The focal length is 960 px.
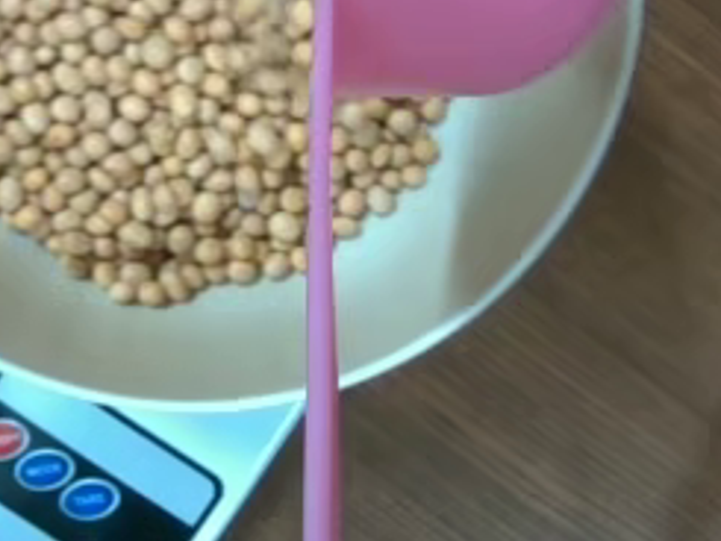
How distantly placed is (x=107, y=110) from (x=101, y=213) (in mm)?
23

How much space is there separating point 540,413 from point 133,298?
0.131m

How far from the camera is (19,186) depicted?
8.46 inches

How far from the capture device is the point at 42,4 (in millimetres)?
210

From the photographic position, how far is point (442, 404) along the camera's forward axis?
28.4cm

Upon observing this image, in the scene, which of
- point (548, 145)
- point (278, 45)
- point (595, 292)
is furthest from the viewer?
point (595, 292)

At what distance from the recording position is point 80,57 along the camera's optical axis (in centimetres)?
21.1

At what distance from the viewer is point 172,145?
218 mm

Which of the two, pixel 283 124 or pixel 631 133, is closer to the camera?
pixel 283 124

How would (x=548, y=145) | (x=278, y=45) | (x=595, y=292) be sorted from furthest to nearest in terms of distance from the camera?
(x=595, y=292) > (x=278, y=45) > (x=548, y=145)

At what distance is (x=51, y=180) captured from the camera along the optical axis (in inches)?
8.53

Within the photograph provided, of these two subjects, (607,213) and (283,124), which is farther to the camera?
(607,213)

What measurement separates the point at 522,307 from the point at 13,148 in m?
0.152

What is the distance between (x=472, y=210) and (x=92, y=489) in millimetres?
125

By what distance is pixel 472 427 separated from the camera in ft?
0.936

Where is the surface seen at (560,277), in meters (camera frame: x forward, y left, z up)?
(0.289, -0.060, -0.002)

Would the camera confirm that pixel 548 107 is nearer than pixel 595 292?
Yes

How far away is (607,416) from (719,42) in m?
0.120

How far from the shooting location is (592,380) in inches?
11.43

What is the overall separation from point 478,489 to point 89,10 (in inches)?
6.80

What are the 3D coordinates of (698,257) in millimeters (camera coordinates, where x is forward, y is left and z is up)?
(295, -103, 4)

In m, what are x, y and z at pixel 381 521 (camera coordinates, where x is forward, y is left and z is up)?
(0.281, -0.006, -0.074)

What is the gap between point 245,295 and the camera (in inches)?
8.97
